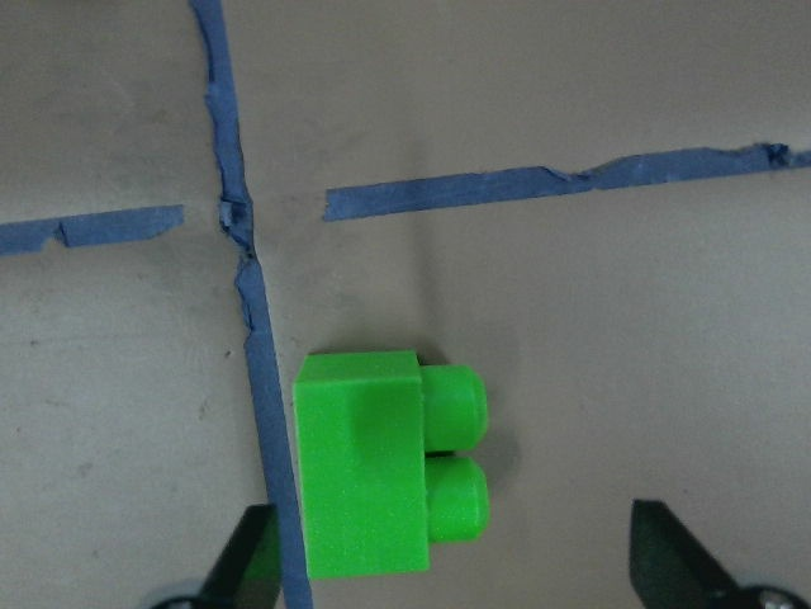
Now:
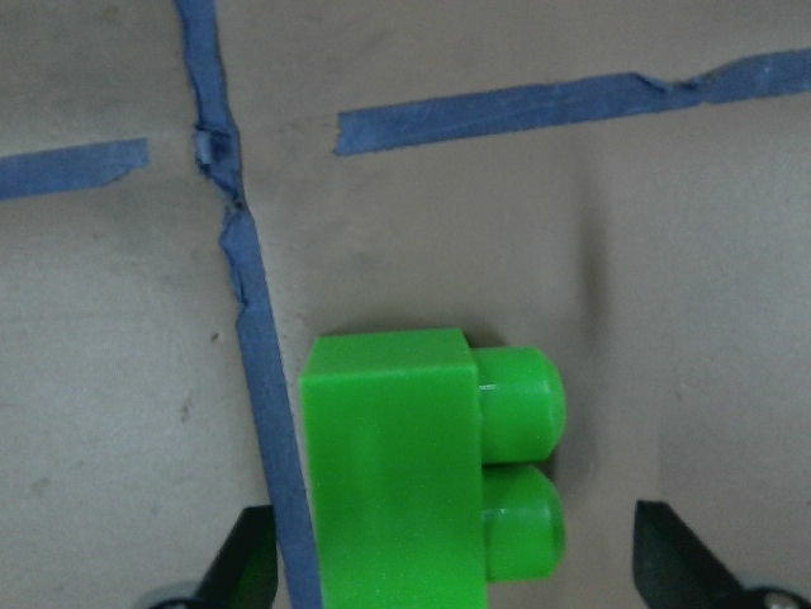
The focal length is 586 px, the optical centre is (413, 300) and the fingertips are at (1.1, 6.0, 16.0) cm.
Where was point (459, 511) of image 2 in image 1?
[408, 489]
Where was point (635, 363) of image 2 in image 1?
[546, 379]
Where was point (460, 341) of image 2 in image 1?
[413, 360]
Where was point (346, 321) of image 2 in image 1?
[328, 344]
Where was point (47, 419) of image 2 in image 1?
[93, 415]
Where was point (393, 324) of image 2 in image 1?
[364, 346]
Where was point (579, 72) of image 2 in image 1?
[503, 165]
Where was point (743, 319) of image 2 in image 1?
[628, 348]
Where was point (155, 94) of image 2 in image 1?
[191, 173]
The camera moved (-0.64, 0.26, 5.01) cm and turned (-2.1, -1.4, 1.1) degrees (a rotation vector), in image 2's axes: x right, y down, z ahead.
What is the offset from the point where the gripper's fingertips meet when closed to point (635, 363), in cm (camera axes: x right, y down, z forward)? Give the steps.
Match in image 1: (546, 379)
Lens distortion: small
With the camera's turn undone = (546, 379) rotated by (2.1, 1.4, -1.1) degrees = (562, 355)
Parallax in x = 562 - 635 = -73 px
Pixels from centre = 562 - 413 = 149 px
Depth = (focal length * move right - pixels from centre * move ahead) / parallax = (586 * (-0.64) - 149 * 5.01) / (-73) = (-375.04 - 746.49) / (-73) = -1121.53 / (-73) = 15.4 cm
Right of the camera = (x - centre x) * depth / focal length = (635 - 413) * 15.4 / 586 = 5.8 cm
Down from the camera = (y - centre y) * depth / focal length = (363 - 300) * 15.4 / 586 = 1.7 cm
Offset = (right, down, depth) - fingertips = (5.8, 1.7, 15.4) - (1.1, 6.0, 16.0) = (4.7, -4.3, -0.6) cm
Between the fingers? no
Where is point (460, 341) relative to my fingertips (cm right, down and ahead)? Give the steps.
Match in image 1: (413, 360)
Lens distortion: small
With the camera's turn undone = (413, 360) rotated by (2.1, 1.4, -1.1) degrees = (428, 338)
Parallax in x = 428 - 460 = -32 px
Pixels from centre = 428 - 413 = 15 px
Depth = (focal length * move right - pixels from centre * move ahead) / parallax = (586 * (-0.64) - 15 * 5.01) / (-32) = (-375.04 - 75.15) / (-32) = -450.19 / (-32) = 14.1 cm
Right of the camera = (x - centre x) * depth / focal length = (460 - 413) * 14.1 / 586 = 1.1 cm
Down from the camera = (y - centre y) * depth / focal length = (341 - 300) * 14.1 / 586 = 1.0 cm
Offset = (right, down, depth) - fingertips = (1.1, 1.0, 14.1) - (1.1, 6.0, 16.0) = (0.0, -5.0, -1.9) cm
Between the fingers? no
